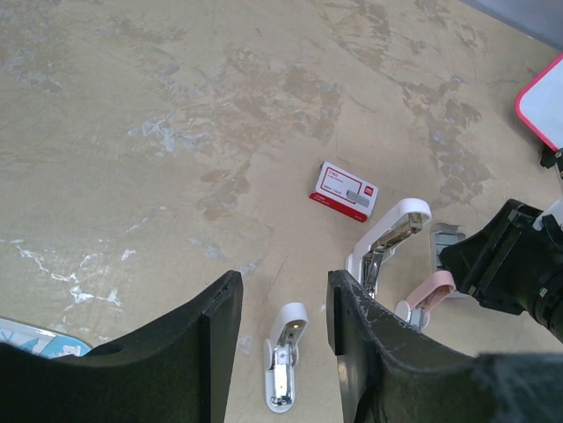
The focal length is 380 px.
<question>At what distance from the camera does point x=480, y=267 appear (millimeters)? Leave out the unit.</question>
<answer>338</answer>
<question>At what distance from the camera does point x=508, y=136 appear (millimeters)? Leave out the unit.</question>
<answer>510</answer>
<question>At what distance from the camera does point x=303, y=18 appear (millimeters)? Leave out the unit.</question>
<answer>457</answer>
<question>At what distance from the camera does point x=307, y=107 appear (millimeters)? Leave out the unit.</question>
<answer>429</answer>
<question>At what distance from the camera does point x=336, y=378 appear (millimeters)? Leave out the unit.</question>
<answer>369</answer>
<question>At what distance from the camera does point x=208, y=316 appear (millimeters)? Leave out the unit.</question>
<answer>96</answer>
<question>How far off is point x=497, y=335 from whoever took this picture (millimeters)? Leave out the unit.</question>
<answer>431</answer>
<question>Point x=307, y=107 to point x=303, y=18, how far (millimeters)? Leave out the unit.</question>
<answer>118</answer>
